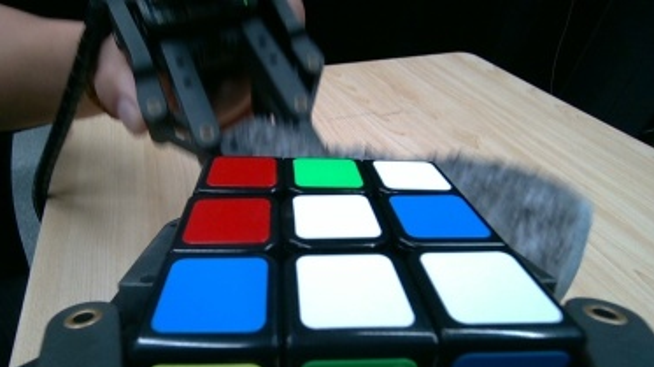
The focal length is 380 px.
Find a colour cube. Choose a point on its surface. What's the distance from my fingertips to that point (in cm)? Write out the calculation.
Where the fingertips would meet: pixel (313, 232), depth ≈ 11.2 cm
Colour cube: pixel (349, 306), depth ≈ 6.1 cm
Ahead = object depth − fingertip depth = 6.1 − 11.2 = -5.1 cm
Right of the fingertips ≈ 0.2 cm
Down from the fingertips ≈ 0.9 cm
Straight-line distance = √(ahead² + right² + down²) = √((-5.1)² + 0.2² + 0.9²) = 5.2 cm
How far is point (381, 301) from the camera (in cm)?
6.2
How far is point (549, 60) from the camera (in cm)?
125.6
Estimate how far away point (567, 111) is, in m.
0.462
